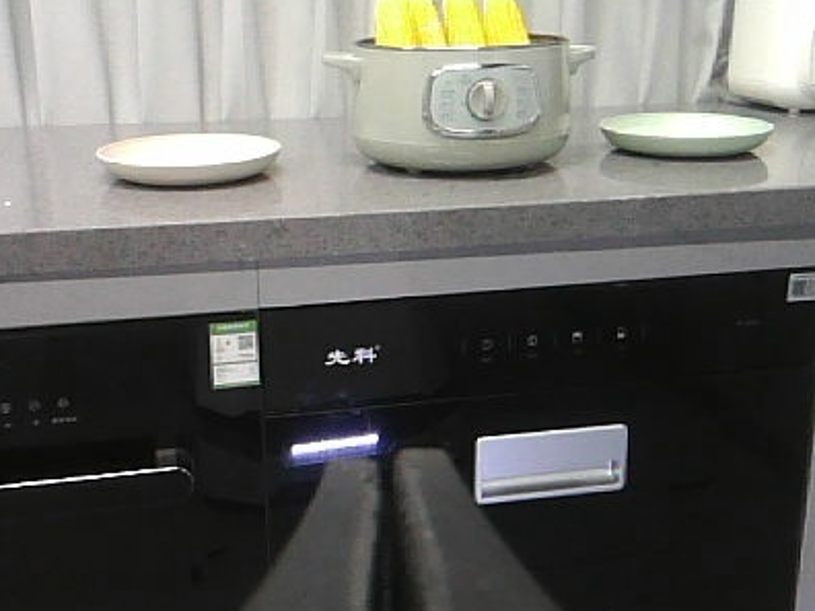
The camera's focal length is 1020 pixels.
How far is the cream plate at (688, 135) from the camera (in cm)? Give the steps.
Physical size ≈ 17.6 cm
Endpoints: (606, 135), (768, 135)
Apparent size = 768 - 606 = 162 px
Distance from the camera = focal length · physical size / apparent size = 1020 · 17.6 / 162 = 110.8 cm
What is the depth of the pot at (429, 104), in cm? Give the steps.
Physical size ≈ 22.6 cm
Endpoints: (354, 106), (568, 101)
Apparent size = √((568 - 354)² + (106 - 101)²) = 214 px
Distance from the camera = focal length · physical size / apparent size = 1020 · 22.6 / 214 = 107.7 cm
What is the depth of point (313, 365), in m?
0.97
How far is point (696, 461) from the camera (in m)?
1.09
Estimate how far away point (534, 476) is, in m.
1.05
